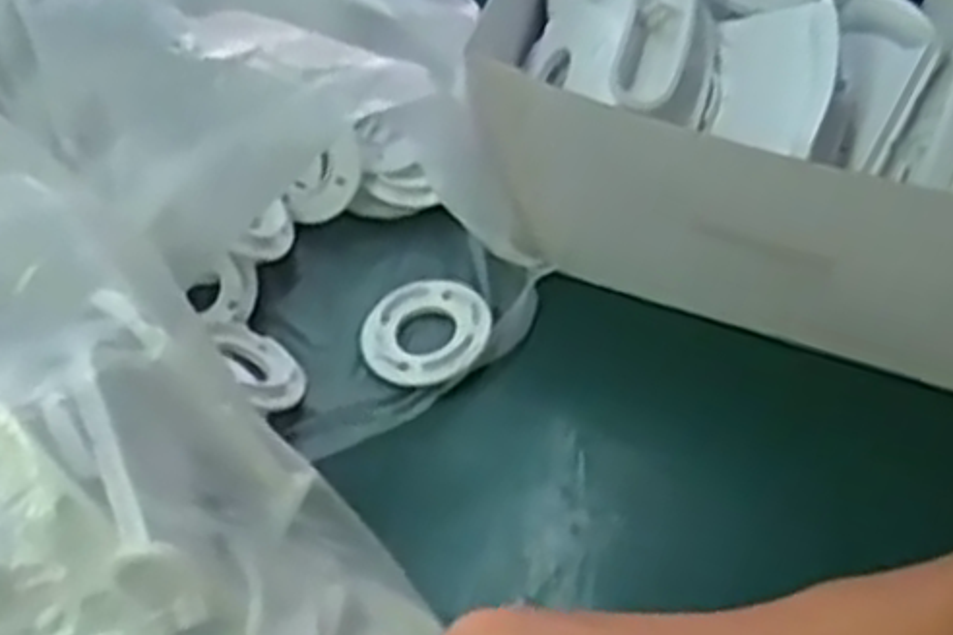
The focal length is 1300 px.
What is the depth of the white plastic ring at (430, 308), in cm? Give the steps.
Edge pixels: (360, 333), (491, 333)
Actual size: about 4.5 cm
Size in the image = 491 - 360 = 131 px
Depth = focal length * actual size / size in the image = 1300 * 4.5 / 131 = 44.7 cm
